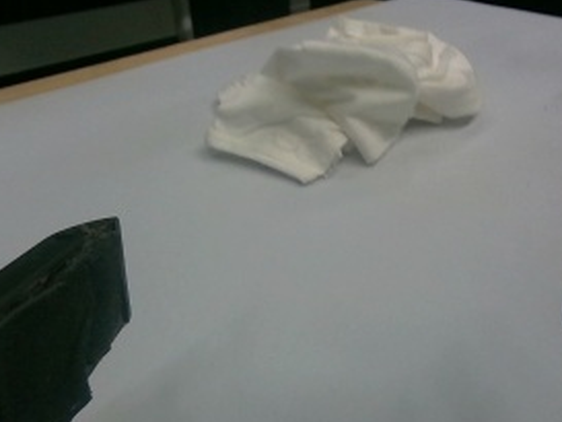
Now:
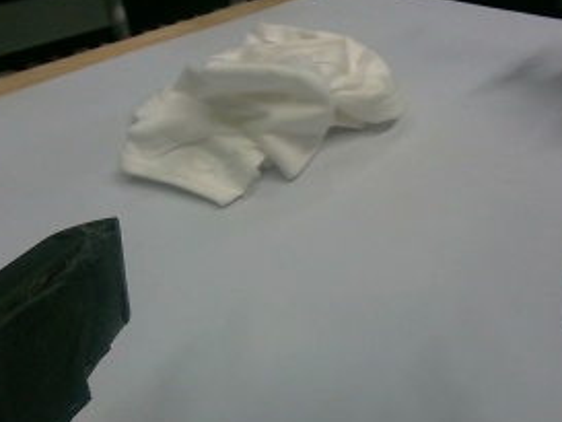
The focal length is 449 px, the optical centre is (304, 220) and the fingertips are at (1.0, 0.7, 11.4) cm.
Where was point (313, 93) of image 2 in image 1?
[401, 79]
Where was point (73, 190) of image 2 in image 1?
[160, 162]
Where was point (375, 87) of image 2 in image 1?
[458, 81]
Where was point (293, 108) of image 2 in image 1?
[379, 93]
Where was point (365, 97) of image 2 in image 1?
[447, 89]
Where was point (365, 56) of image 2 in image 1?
[447, 52]
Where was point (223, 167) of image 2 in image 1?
[306, 148]
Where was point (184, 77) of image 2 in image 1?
[273, 60]
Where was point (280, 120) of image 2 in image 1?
[365, 104]
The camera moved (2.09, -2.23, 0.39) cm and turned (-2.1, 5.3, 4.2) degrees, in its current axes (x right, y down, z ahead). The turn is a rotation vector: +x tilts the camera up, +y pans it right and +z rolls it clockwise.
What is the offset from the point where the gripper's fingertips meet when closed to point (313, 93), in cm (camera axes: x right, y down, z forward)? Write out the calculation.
Same point in image 1: (401, 79)
Lens distortion: small
Corrected for the turn = (401, 79) rotated by (2.1, -5.3, -4.2) degrees = (348, 58)
Disparity in x = 348 - 313 = 35 px
Pixels from centre = 348 - 304 = 44 px
Depth = (focal length * move right - pixels from centre * move ahead) / disparity = (449 * 2.09 - 44 * 0.39) / 35 = (938.41 - 17.16) / 35 = 921.25 / 35 = 26.3 cm
Right of the camera = (x - centre x) * depth / focal length = (313 - 304) * 26.3 / 449 = 0.5 cm
Down from the camera = (y - centre y) * depth / focal length = (93 - 220) * 26.3 / 449 = -7.4 cm
From the fingertips = (right, down, depth) - fingertips = (0.5, -7.4, 26.3) - (1.0, 0.7, 11.4) = (-0.5, -8.1, 14.9) cm
Between the fingers? no
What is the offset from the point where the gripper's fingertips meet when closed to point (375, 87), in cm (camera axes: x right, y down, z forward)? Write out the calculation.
Same point in image 1: (458, 81)
Lens distortion: small
Corrected for the turn = (458, 81) rotated by (2.1, -5.3, -4.2) degrees = (404, 57)
Disparity in y = 57 - 87 = -30 px
Pixels from centre = 57 - 220 = -163 px
Depth = (focal length * move down - pixels from centre * move ahead) / disparity = (449 * (-2.23) - (-163) * 0.39) / (-30) = (-1001.27 - (-63.57)) / (-30) = -937.7 / (-30) = 31.3 cm
Right of the camera = (x - centre x) * depth / focal length = (375 - 304) * 31.3 / 449 = 4.9 cm
Down from the camera = (y - centre y) * depth / focal length = (87 - 220) * 31.3 / 449 = -9.3 cm
From the fingertips = (right, down, depth) - fingertips = (4.9, -9.3, 31.3) - (1.0, 0.7, 11.4) = (3.9, -10.0, 19.9) cm
Between the fingers? no
